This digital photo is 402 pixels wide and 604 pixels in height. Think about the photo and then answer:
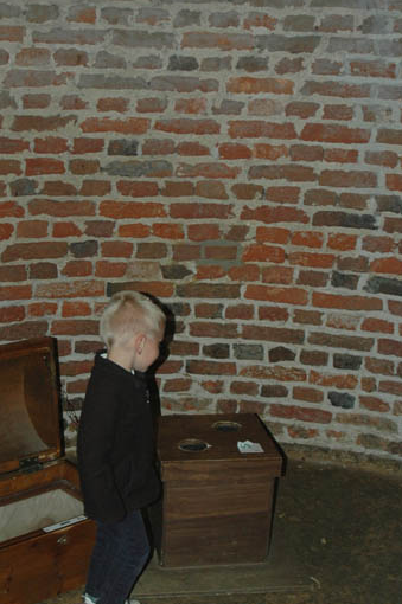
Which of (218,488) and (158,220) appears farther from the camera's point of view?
(158,220)

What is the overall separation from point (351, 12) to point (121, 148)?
135 cm

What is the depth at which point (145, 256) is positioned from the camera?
488cm

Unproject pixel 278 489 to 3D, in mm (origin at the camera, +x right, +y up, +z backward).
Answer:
(429, -1045, -4805)

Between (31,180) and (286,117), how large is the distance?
4.56 feet

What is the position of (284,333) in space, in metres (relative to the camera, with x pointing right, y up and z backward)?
(0.48, -0.18, -5.04)

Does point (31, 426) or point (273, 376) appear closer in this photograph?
point (31, 426)

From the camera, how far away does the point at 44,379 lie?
4291 millimetres

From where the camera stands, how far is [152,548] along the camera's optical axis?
415 cm

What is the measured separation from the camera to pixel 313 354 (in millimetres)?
5057

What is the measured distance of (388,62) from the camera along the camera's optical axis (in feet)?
15.0

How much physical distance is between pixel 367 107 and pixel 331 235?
686 mm

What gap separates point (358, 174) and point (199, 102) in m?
0.93

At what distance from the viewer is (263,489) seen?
398 centimetres

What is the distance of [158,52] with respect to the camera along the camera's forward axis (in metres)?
4.64

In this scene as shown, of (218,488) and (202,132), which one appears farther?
(202,132)

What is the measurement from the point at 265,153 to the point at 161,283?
903 mm

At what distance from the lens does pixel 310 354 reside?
199 inches

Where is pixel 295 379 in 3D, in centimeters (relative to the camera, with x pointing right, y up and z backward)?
(55, -46, -512)

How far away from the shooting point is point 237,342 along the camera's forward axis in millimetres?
5073

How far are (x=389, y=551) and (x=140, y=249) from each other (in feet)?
6.79
